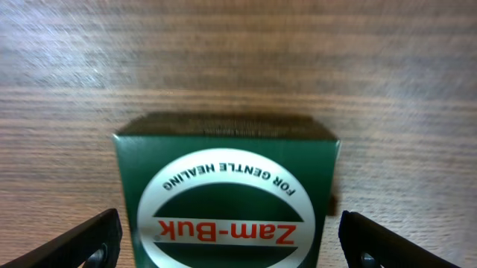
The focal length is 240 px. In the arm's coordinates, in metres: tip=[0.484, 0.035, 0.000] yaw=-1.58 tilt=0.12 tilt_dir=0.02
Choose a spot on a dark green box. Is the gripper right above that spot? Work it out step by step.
Dark green box: at (227, 173)
Going straight down, the gripper lands at: (235, 221)
Offset right in the picture: about -0.002 m
Offset up in the picture: about 0.029 m
Picture right, in the arm's axes = (cos(yaw), sin(yaw)) = (cos(-1.58), sin(-1.58)) = (-0.009, -1.000)
Picture up, in the arm's axes = (-sin(yaw), cos(yaw)) = (1.000, -0.009)
Move = offset right * picture right + offset up * picture up = -0.002 * (-0.009, -1.000) + 0.029 * (1.000, -0.009) = (0.029, 0.002) m
Target = tip + move = (0.484, 0.035) + (0.029, 0.002) = (0.513, 0.037) m
Length of the move = sqrt(0.029^2 + 0.002^2) = 0.029 m
Lined up (within 0.02 m)? 0.029 >= 0.02, so no
